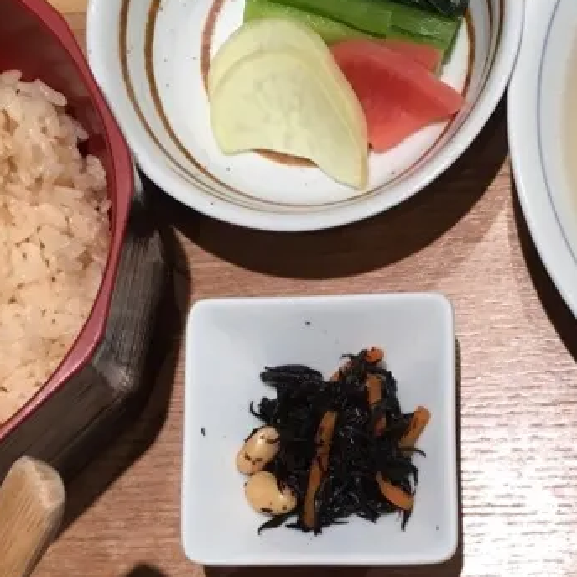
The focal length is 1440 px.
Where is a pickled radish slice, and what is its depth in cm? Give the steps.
Location: (289, 101)
Edges: (222, 49), (366, 165)
Apparent size = √((366 - 222)² + (165 - 49)²) = 185 px
True size ≈ 5.8 cm
Distance = focal length × true size / apparent size = 1440 × 5.8 / 185 = 45.1 cm
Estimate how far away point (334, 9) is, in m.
0.46
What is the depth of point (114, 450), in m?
0.45
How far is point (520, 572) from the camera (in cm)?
43.3
